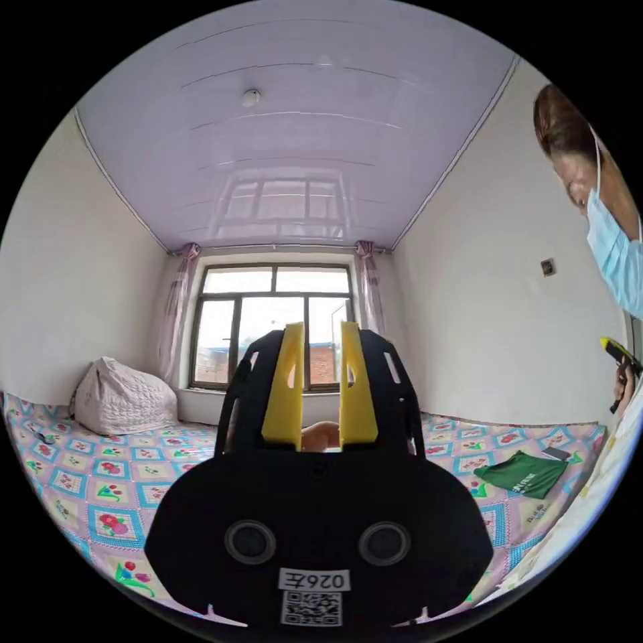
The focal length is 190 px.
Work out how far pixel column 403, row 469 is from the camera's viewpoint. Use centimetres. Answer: about 4.7 centimetres
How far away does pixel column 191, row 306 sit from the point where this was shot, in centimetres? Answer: about 276.9 centimetres
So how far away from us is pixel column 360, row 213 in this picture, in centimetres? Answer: about 249.8 centimetres
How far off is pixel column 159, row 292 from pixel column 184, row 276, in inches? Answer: about 27.0 inches
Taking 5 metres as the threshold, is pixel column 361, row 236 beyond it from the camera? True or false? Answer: false
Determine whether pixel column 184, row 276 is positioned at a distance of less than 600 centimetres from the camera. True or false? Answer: true
